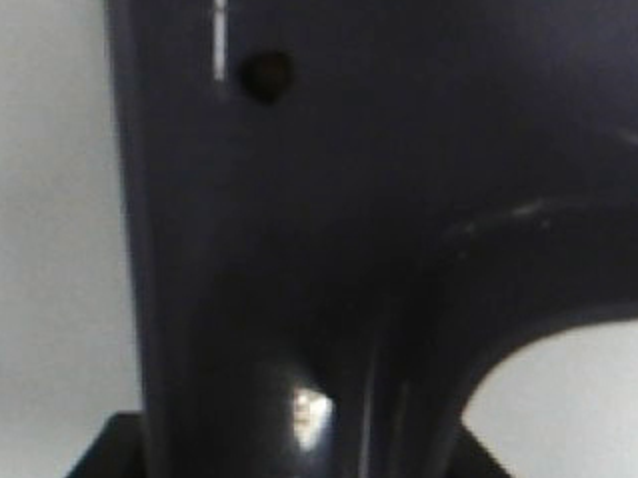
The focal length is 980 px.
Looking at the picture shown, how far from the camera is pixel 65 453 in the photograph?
0.17 meters

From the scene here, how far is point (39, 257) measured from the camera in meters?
0.15

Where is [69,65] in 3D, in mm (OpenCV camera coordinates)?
(-36, -25, 139)

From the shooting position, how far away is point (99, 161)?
0.479 ft

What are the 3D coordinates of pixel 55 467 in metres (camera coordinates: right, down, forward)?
(-0.045, 0.039, 0.168)

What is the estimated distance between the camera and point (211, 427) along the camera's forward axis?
0.14m

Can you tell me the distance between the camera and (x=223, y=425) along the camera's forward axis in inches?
5.55

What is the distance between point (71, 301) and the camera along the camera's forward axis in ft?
0.51

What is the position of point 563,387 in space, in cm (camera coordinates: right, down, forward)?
(4.3, 2.6, 17.7)

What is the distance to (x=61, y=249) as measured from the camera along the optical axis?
0.15 metres

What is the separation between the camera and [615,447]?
0.18 m

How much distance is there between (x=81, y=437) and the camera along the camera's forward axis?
6.56 inches
